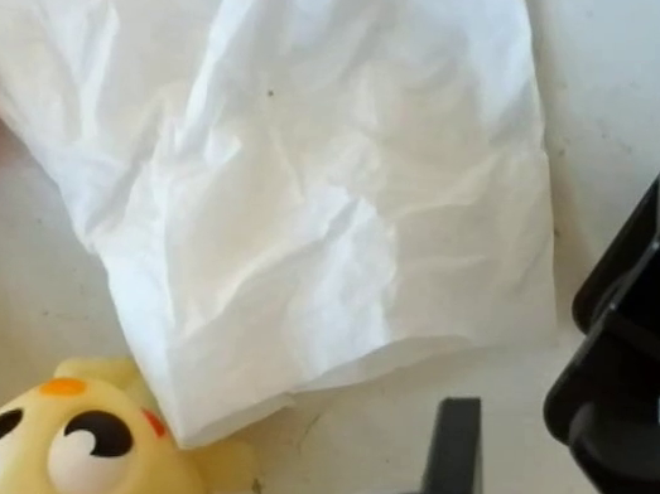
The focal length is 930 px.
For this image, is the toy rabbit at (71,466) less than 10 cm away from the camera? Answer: No.
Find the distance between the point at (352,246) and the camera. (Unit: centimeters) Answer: Somewhere near 22.7 cm.
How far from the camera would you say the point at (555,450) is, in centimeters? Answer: The depth is 27.7 cm.
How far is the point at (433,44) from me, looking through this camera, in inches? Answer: The point at (433,44) sits about 9.9 in away.
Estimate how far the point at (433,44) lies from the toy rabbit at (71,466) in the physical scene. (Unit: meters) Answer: 0.138 m or so.
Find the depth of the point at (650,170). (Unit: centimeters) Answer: Approximately 24.4 cm.
